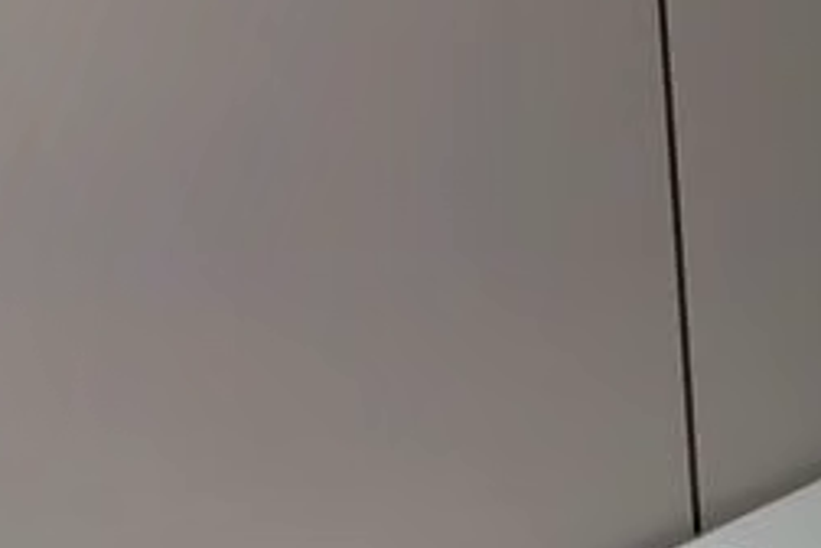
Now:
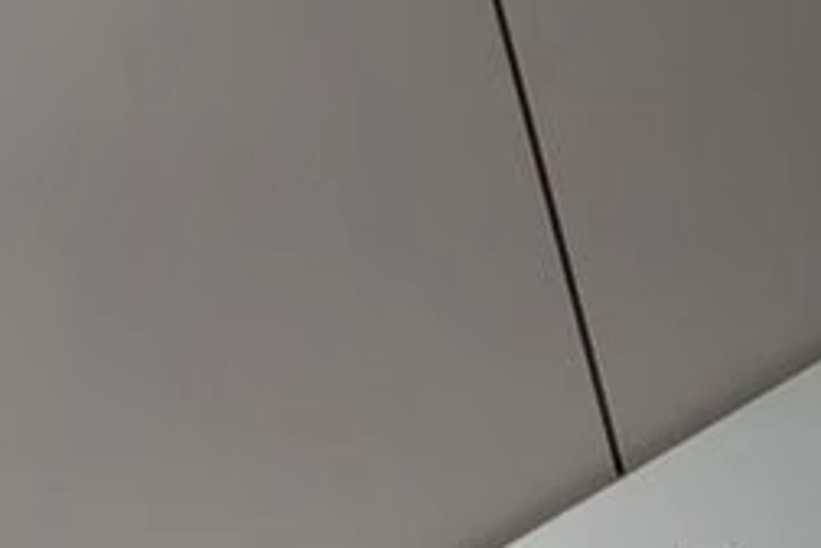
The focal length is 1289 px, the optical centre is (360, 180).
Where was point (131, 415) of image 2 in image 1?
[257, 406]
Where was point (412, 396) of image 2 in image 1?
[521, 423]
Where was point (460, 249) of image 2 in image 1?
[590, 282]
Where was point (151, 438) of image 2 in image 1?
[272, 432]
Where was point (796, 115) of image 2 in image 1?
out of view
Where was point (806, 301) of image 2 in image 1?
out of view
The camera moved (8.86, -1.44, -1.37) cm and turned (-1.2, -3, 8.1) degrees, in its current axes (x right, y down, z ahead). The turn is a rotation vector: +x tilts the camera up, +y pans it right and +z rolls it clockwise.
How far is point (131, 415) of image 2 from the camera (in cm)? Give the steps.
Same point in image 1: (257, 406)
Lens distortion: small
Corrected for the turn = (257, 406) rotated by (1.2, 3, -8.1) degrees = (355, 385)
Parallax in x = 355 - 131 = 224 px
Pixels from centre = 355 - 360 = -5 px
Depth = (focal length · move right - pixels from centre · move ahead) / parallax = (1289 · 8.86 - (-5) · (-1.37)) / 224 = (11420.54 - 6.85) / 224 = 11413.69 / 224 = 51.0 cm
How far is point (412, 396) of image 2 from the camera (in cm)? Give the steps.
Same point in image 1: (521, 423)
Lens distortion: small
Corrected for the turn = (521, 423) rotated by (1.2, 3, -8.1) degrees = (620, 367)
Parallax in x = 620 - 412 = 208 px
Pixels from centre = 620 - 360 = 260 px
Depth = (focal length · move right - pixels from centre · move ahead) / parallax = (1289 · 8.86 - 260 · (-1.37)) / 208 = (11420.54 - (-356.2)) / 208 = 11776.74 / 208 = 56.6 cm
